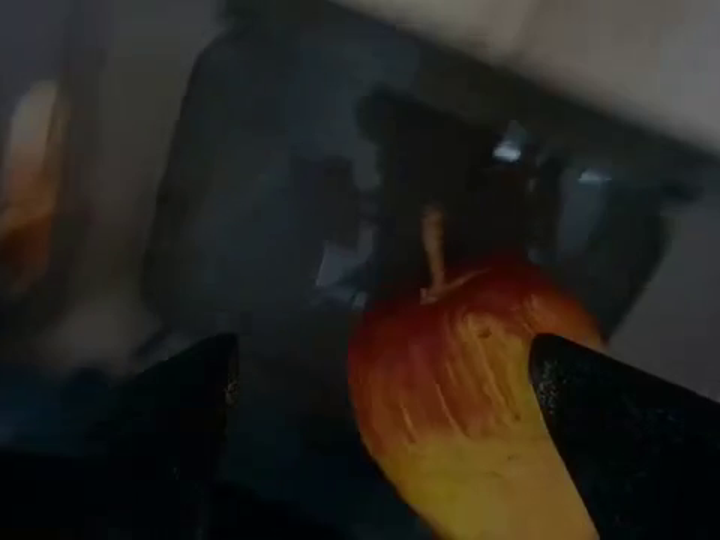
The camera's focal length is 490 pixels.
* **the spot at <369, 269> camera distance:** 19 cm
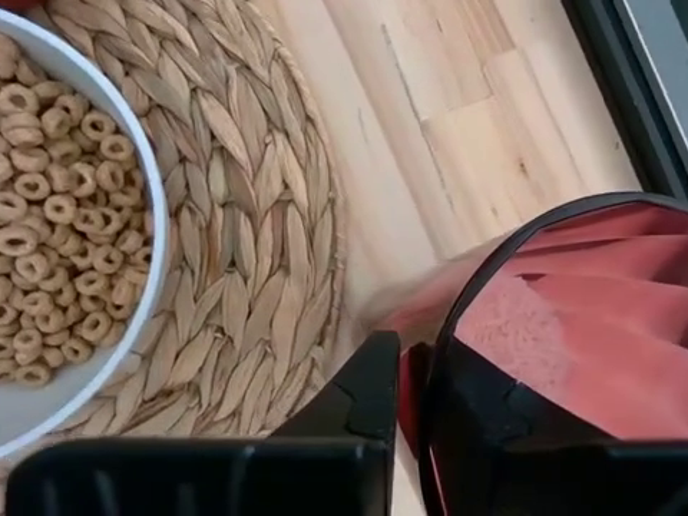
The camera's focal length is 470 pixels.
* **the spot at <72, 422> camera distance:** 22 cm
